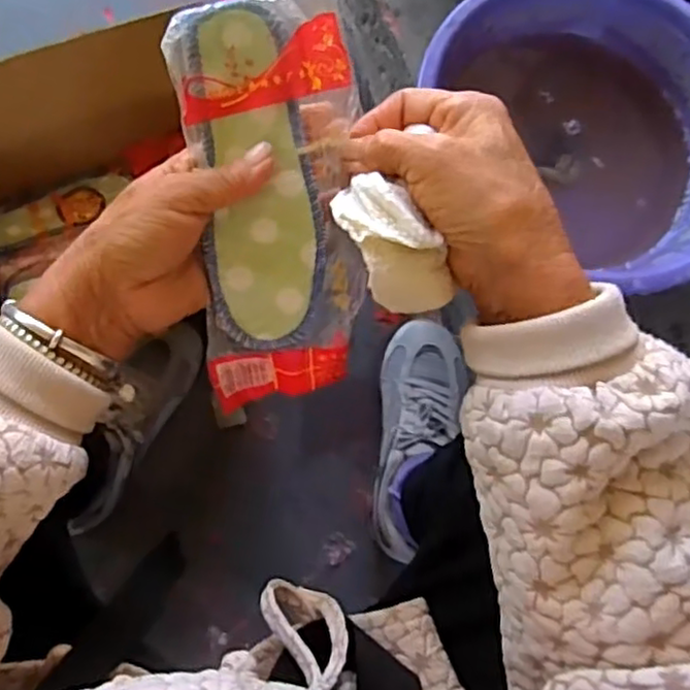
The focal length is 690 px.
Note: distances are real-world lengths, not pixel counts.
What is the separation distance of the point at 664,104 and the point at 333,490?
515mm

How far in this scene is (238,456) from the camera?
2.558ft

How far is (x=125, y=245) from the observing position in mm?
297

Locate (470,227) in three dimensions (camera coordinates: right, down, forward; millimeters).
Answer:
(51, -51, 289)

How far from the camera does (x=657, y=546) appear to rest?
0.290m

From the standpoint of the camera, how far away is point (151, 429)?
2.374ft

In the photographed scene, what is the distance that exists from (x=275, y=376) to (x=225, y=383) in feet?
0.089

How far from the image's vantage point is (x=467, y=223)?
0.948 feet

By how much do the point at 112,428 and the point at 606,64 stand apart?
0.580 m

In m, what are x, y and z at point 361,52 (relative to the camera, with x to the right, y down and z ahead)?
(0.018, -0.346, 0.768)

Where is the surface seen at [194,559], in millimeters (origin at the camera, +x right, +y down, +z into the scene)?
(-166, 222, 771)

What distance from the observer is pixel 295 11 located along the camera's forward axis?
0.298 metres

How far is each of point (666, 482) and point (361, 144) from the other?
18.6 cm

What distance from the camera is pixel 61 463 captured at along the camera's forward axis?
0.293m

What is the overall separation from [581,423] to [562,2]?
49.2 cm

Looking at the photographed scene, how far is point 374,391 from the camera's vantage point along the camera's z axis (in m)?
0.802

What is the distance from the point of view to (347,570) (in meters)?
0.778
